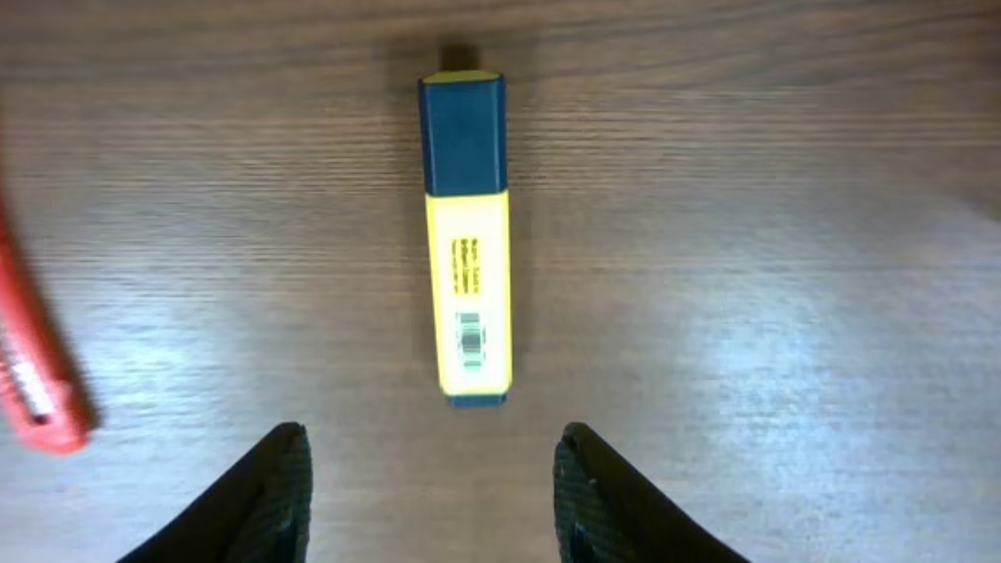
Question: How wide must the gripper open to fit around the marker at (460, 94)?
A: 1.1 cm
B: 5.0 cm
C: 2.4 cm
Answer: C: 2.4 cm

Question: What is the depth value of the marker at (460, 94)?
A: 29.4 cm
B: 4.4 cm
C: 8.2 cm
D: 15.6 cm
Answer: D: 15.6 cm

